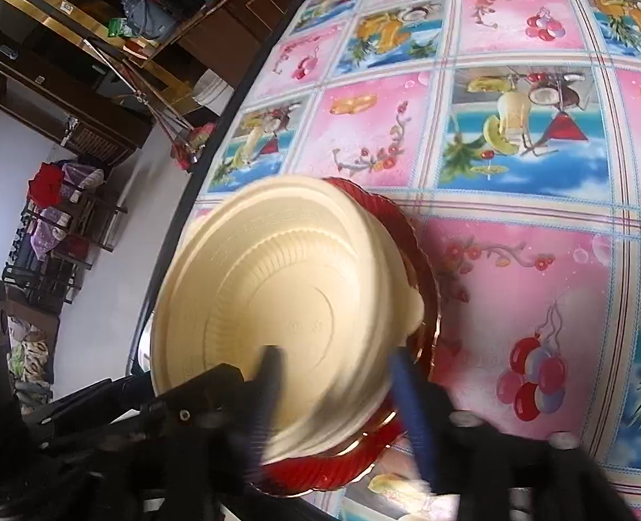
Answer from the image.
Question: For this image, determine the depth of pixel (x=329, y=282). Answer in inches.
Answer: 6.9 in

Question: i need the depth for pixel (x=73, y=166)
Answer in inches.
Answer: 100.8 in

Question: depth from camera for pixel (x=572, y=326)
Answer in inches.
Answer: 5.8 in

Question: camera to pixel (x=148, y=216) distance pls
Answer in inches.
Answer: 95.6 in

Question: Please report the distance between the lens and pixel (x=72, y=271). Answer in inches.
Answer: 125.7 in

Question: Which of pixel (x=571, y=282) and pixel (x=72, y=445) is at the front, depth-wise?
Answer: Pixel (x=72, y=445)

Question: Can you estimate how far pixel (x=72, y=445) is from pixel (x=571, y=282)? Answer in inches.
Answer: 10.1 in

